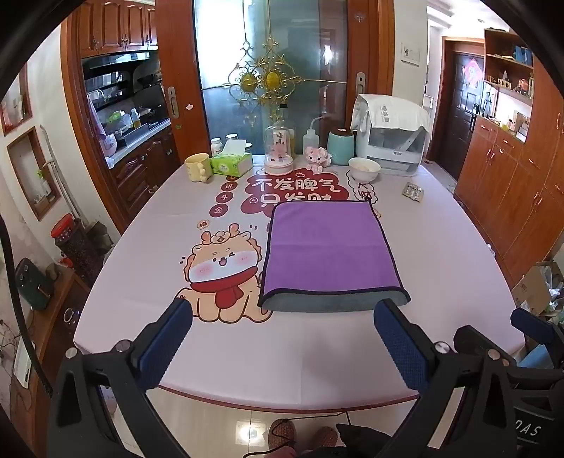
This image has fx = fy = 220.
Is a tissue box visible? Yes
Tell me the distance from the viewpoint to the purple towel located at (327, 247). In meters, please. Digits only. 0.486
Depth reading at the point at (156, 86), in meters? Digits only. 1.552
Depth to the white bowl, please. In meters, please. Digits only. 0.693
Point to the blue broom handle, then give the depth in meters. No blue broom handle in this image
